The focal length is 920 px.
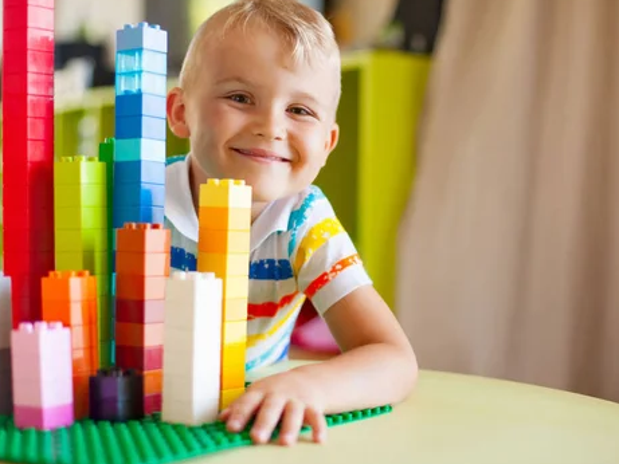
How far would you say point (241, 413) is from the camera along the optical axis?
0.70m

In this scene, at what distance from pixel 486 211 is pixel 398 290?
35 cm

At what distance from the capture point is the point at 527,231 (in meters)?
2.10

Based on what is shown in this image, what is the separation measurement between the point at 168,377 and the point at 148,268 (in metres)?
0.09

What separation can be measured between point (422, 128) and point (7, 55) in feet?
5.63

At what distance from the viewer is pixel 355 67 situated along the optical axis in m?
2.48

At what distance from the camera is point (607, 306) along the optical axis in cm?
191

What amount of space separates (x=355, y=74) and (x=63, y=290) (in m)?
1.95

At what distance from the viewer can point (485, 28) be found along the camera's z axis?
86.3 inches

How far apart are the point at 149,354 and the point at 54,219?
15 centimetres

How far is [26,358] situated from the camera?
0.69 meters

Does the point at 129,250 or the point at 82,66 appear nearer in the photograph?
the point at 129,250

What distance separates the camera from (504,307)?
2.12 m

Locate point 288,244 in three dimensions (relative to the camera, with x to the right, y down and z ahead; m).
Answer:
(-0.03, 0.01, 1.07)

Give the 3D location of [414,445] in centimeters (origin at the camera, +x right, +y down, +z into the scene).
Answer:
(8, 16, 69)

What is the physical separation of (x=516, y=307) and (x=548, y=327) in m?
0.12

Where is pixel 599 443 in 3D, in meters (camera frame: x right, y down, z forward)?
(0.23, 0.17, 0.72)

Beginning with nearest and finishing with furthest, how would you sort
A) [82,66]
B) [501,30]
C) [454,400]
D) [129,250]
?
[129,250] < [454,400] < [501,30] < [82,66]

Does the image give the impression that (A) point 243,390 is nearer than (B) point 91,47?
Yes

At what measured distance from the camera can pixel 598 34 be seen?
6.35 feet

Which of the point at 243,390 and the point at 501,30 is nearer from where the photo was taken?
the point at 243,390

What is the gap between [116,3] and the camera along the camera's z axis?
3.97 m

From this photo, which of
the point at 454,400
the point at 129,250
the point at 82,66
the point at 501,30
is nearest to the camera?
the point at 129,250
